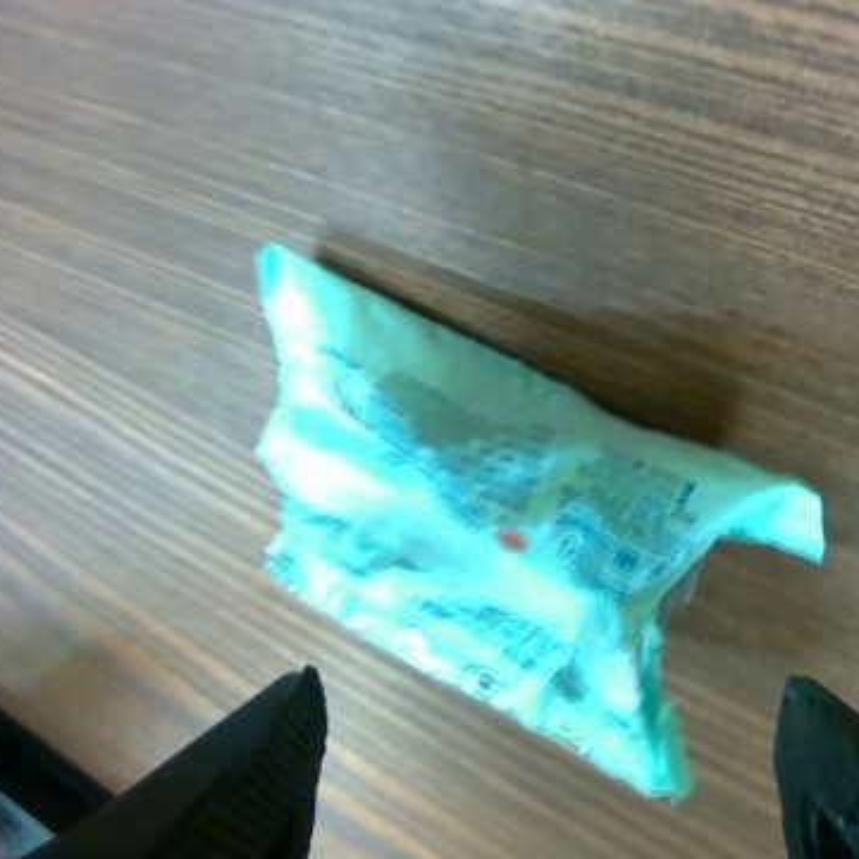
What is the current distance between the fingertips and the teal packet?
4.4 cm
